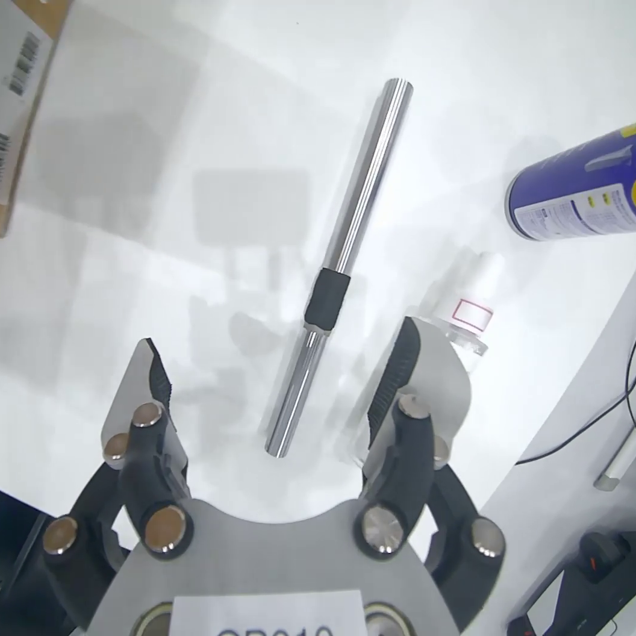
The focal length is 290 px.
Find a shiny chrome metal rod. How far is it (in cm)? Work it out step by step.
Position in the image: (329, 288)
Endpoints: (274, 456), (399, 79)
Size in the image = sqrt((399 - 274)**2 + (456 - 79)**2) = 397 px
True size ~ 23.8 cm
Depth = focal length * true size / size in the image = 290 * 23.8 / 397 = 17.4 cm
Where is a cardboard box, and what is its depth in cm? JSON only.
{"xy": [0, 71], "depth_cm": 12.9}
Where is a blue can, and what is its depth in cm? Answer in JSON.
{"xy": [559, 202], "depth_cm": 12.9}
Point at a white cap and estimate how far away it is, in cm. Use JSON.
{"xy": [466, 308], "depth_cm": 15.1}
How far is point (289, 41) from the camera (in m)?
0.16
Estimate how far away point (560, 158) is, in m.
0.13
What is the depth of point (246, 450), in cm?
20.8
